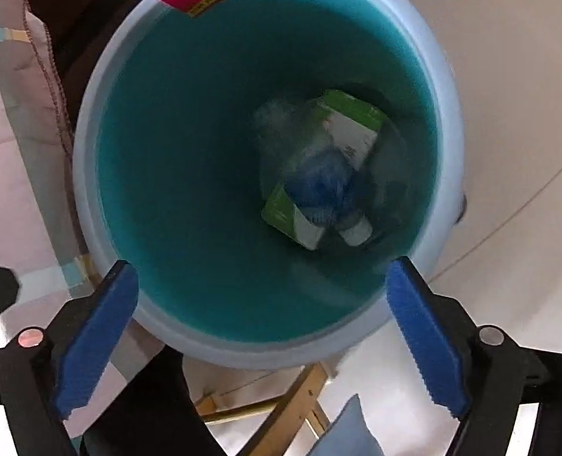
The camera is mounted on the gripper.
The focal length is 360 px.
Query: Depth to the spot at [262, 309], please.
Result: 247 mm
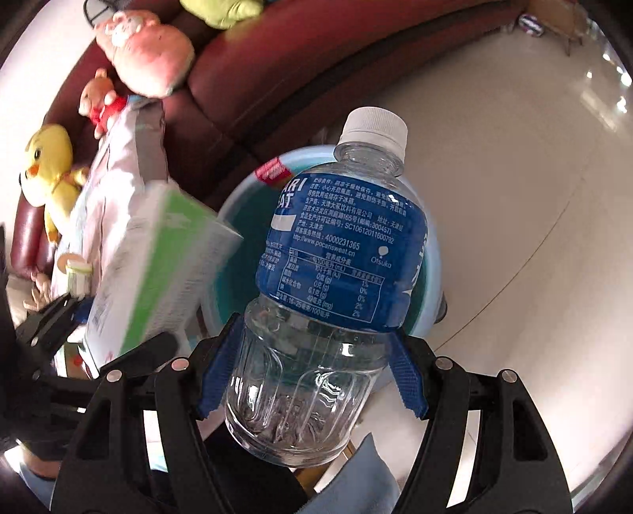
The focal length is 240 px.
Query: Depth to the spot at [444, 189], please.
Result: 574 mm
